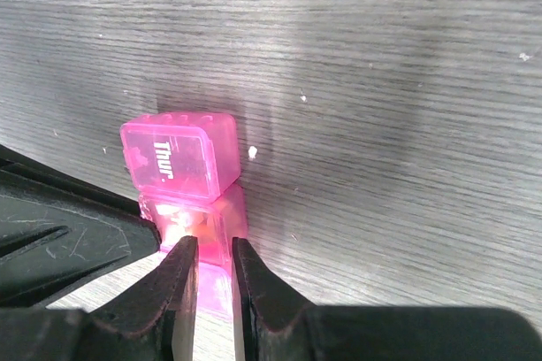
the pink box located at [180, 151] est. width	3.0 cm
